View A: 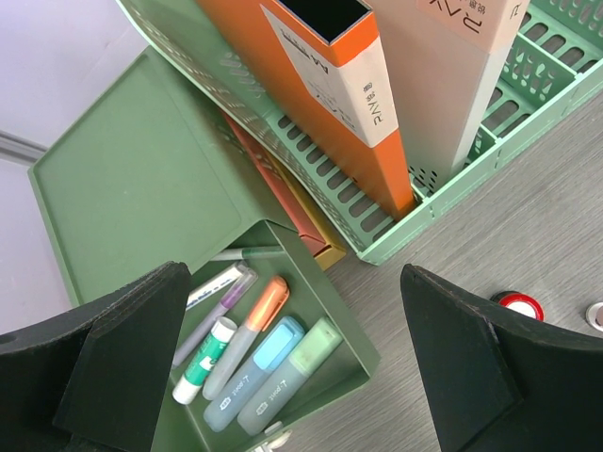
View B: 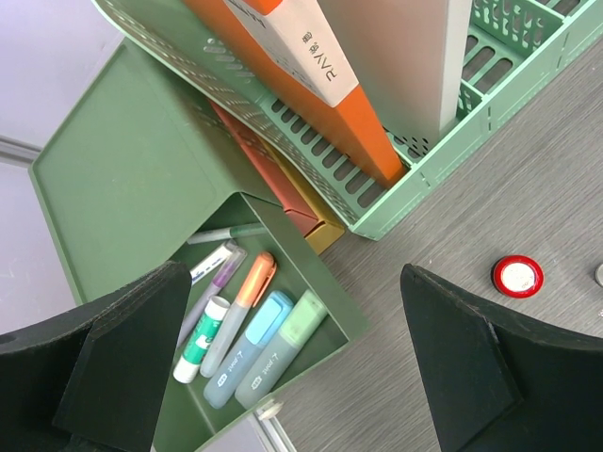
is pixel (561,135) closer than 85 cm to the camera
yes
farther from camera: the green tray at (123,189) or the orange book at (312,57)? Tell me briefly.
The more distant is the green tray.
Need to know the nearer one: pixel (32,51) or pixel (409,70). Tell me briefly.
Pixel (409,70).
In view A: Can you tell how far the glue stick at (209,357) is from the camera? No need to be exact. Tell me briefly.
31 cm or so.
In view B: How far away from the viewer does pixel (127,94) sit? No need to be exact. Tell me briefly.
It's 32 cm away.
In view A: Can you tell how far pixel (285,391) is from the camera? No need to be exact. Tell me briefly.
Close to 29 cm.
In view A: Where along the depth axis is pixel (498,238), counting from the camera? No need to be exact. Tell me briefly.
Roughly 39 cm.
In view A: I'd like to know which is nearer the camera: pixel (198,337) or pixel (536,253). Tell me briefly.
Closer: pixel (198,337)
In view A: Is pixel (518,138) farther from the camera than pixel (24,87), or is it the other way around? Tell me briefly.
That's pixel (24,87).
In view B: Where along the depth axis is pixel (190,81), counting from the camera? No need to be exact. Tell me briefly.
Close to 31 cm.
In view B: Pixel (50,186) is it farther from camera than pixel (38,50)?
no
